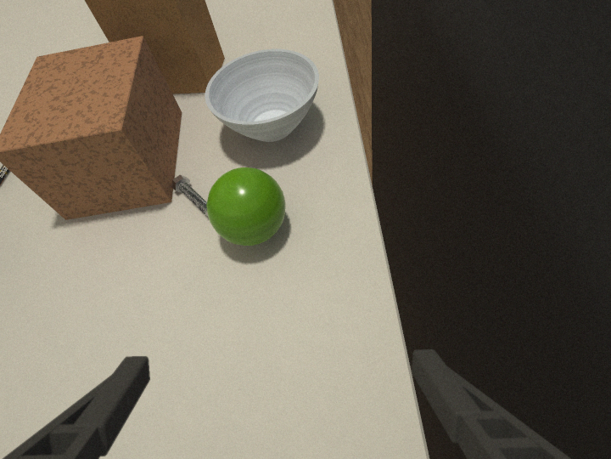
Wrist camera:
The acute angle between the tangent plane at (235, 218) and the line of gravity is 38 deg.
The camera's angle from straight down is 34 deg.
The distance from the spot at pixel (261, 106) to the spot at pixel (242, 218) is 7 inches.
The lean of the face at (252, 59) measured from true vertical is 17 deg.
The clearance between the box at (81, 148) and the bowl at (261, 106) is 2 inches.
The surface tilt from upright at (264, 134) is 31 deg.
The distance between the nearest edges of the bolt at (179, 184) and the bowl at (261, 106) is 3 inches.
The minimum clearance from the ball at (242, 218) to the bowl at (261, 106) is 2 inches.
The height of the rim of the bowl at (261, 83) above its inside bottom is 2 inches.
